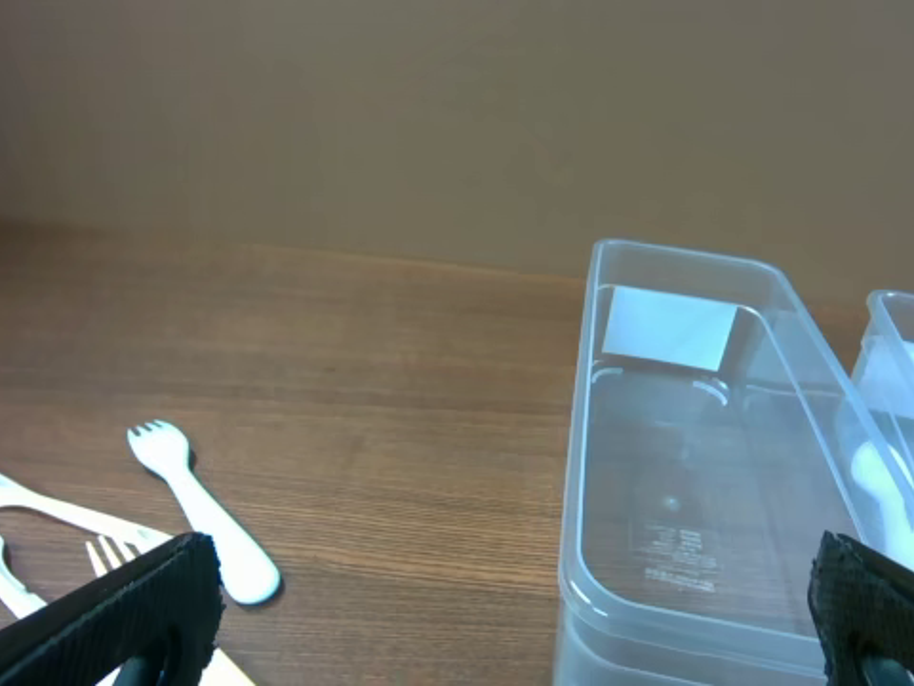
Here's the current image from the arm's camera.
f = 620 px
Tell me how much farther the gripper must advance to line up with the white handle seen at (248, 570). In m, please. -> 0.136 metres
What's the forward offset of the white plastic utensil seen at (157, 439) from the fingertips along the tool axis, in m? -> 0.220 metres
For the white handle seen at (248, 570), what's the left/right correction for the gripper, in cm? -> 12.4 centimetres left
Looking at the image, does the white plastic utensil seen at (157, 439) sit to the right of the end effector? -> no
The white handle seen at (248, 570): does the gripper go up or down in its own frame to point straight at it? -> down
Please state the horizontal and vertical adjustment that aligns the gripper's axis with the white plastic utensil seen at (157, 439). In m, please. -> 0.207 metres left and 0.131 metres down
